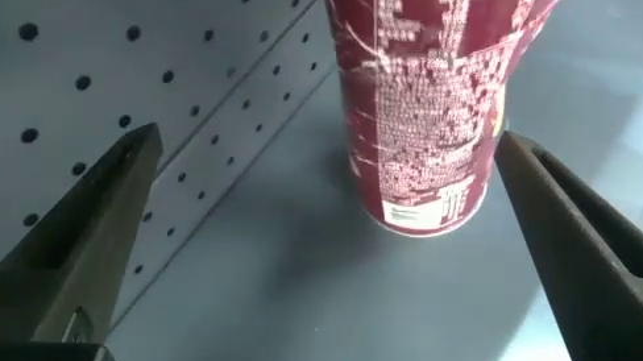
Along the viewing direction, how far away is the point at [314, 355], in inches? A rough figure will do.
~8 inches.
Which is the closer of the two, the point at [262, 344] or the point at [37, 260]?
The point at [37, 260].
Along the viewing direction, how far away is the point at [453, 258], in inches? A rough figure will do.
~8 inches.
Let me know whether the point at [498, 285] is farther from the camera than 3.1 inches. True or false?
True.
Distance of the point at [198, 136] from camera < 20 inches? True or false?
True.
